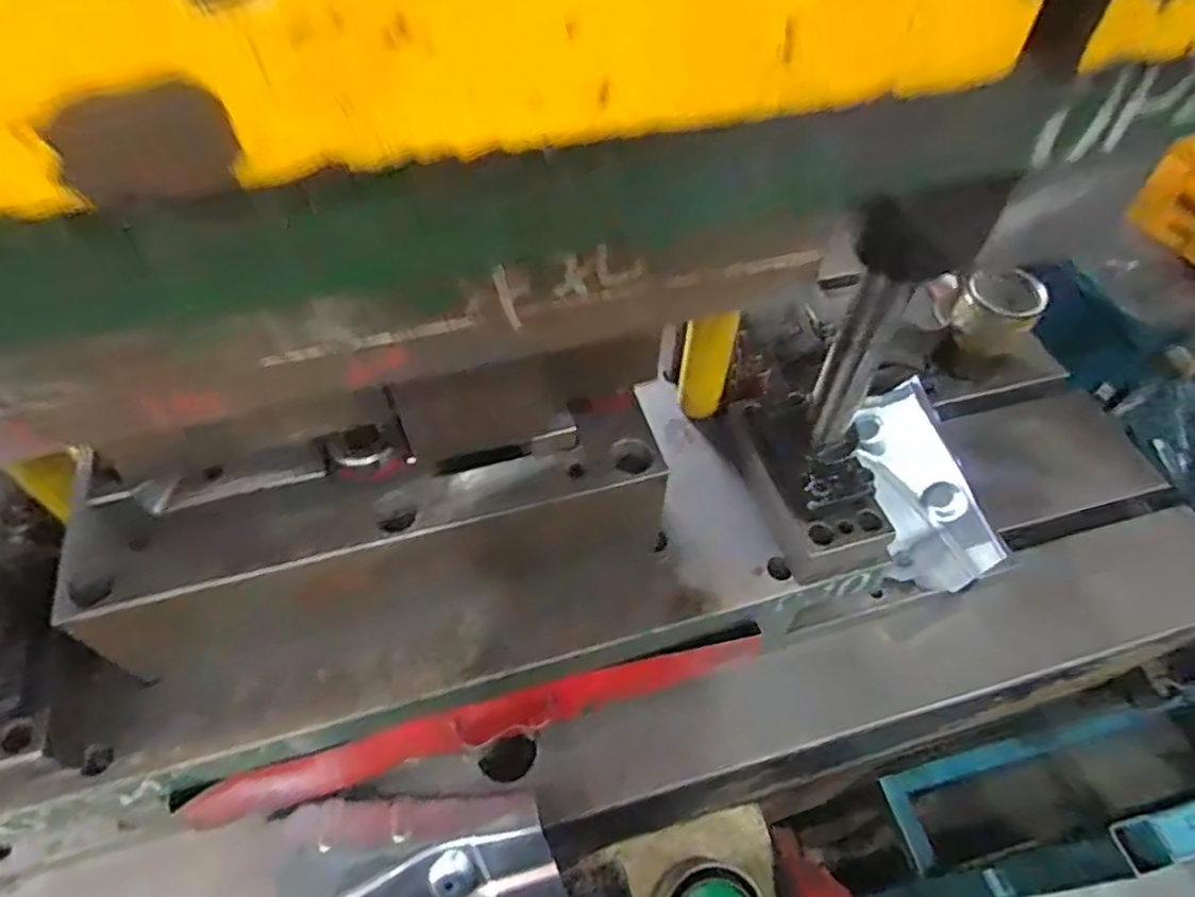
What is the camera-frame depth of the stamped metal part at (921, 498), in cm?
66.2
